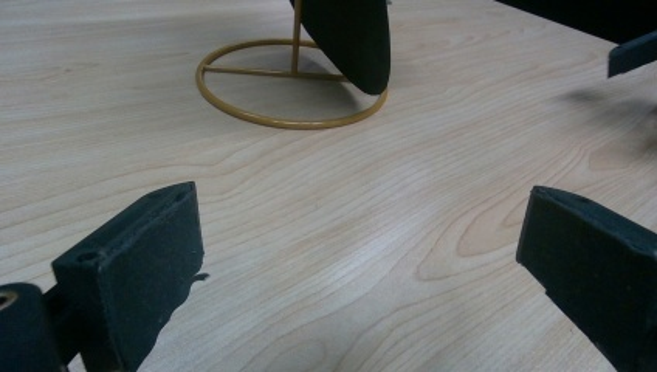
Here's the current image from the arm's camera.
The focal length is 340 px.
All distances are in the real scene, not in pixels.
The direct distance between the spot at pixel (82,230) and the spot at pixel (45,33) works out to 10.3 inches.
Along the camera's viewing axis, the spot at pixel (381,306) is 5.6 inches out.
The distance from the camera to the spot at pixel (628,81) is 14.9 inches.
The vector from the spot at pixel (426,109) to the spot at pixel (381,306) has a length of 7.3 inches.
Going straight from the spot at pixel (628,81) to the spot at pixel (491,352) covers 16.2 inches.
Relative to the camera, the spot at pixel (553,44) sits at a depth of 17.9 inches.
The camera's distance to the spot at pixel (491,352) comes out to 5.2 inches.
